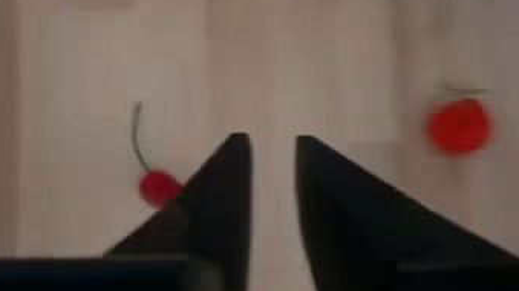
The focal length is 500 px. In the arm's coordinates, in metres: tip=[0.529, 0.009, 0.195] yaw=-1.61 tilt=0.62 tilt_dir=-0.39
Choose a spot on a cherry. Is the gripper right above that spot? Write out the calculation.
Cherry: pixel (156, 184)
Going straight down, the gripper lands at: (169, 179)
Error right in the image ≈ -0.007 m
Error up in the image ≈ -0.003 m
Image right, in the arm's axes = (cos(yaw), sin(yaw)) = (cos(-1.61), sin(-1.61)) = (-0.039, -0.999)
Image up, in the arm's axes = (-sin(yaw), cos(yaw)) = (0.999, -0.039)
Move = error right * image right + error up * image up = -0.007 * (-0.039, -0.999) + (-0.003) * (0.999, -0.039) = (-0.003, 0.007) m
Target = tip + move = (0.529, 0.009) + (-0.003, 0.007) = (0.526, 0.016) m
Length of the move = sqrt((-0.003)^2 + 0.007^2) = 0.008 m
Lined up (within 0.02 m)? 0.008 < 0.02, so yes
